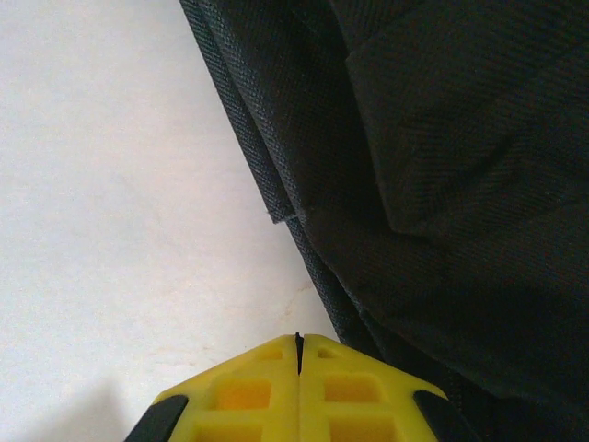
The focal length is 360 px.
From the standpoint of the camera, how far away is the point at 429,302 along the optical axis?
10.2 cm

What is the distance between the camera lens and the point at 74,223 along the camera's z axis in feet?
0.47

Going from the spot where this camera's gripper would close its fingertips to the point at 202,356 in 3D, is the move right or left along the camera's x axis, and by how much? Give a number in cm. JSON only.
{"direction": "left", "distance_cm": 3.8}

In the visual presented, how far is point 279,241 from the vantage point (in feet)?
0.45

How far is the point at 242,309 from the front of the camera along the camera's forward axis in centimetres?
14.0

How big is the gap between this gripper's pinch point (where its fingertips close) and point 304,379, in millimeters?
25

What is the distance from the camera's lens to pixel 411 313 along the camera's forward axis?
0.330 feet

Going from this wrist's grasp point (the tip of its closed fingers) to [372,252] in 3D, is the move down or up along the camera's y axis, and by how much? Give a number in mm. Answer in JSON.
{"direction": "up", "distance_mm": 25}

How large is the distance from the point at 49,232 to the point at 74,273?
19 mm

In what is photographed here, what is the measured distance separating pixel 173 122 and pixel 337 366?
0.11 meters

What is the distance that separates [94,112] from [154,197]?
4.0 cm

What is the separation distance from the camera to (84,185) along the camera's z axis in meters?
0.14

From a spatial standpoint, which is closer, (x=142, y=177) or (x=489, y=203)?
(x=489, y=203)

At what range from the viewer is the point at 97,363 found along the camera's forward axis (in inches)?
5.78

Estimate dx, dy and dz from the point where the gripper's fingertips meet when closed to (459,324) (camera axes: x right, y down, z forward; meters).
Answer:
(0.045, -0.005, 0.009)

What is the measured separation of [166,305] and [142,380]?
1.32 inches

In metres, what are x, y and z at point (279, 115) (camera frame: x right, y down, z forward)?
(-0.004, -0.027, 0.096)

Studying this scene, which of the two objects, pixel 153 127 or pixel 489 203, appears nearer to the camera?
pixel 489 203

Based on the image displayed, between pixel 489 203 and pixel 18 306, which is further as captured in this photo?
pixel 18 306

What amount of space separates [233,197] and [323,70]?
59 mm

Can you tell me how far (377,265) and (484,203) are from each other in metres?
0.03

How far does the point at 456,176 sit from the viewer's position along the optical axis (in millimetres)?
95

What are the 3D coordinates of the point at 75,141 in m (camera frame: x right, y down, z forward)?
(-0.086, -0.030, 0.141)

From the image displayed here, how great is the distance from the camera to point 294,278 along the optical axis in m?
0.14

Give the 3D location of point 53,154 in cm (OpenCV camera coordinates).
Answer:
(-9.6, -2.6, 14.2)
